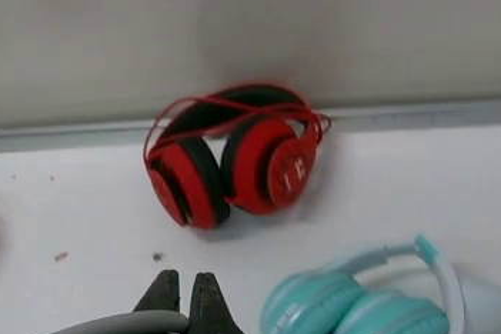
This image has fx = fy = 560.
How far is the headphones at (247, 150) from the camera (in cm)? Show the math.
True size ≈ 17.0 cm
Edge pixels: (149, 176), (326, 130)
Size in the image = √((326 − 149)² + (176 − 130)²) = 183 px
Distance from the camera = focal length × true size ÷ size in the image = 560 × 17.0 ÷ 183 = 52.0 cm
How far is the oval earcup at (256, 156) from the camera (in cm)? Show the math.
True size ≈ 8.3 cm
Edge pixels: (243, 209), (267, 117)
Size in the image = √((267 − 243)² + (209 − 117)²) = 95 px
Distance from the camera = focal length × true size ÷ size in the image = 560 × 8.3 ÷ 95 = 48.9 cm
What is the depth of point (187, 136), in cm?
52.0
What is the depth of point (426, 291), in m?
0.422
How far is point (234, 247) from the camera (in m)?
0.522
